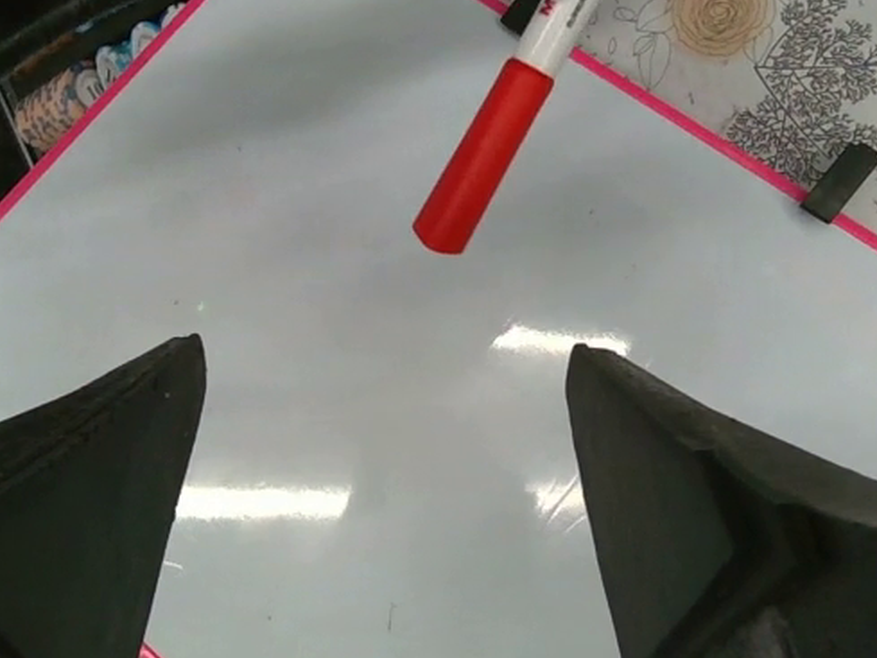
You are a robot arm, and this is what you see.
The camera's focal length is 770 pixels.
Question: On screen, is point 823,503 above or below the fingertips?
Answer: In the picture, point 823,503 is below the fingertips.

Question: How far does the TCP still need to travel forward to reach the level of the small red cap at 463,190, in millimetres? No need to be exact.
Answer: Approximately 33 mm.

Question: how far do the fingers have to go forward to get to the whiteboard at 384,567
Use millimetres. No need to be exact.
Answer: Still 18 mm.

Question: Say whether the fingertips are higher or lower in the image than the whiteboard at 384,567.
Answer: The fingertips are higher in the image.

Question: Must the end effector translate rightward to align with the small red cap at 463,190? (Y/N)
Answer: Y

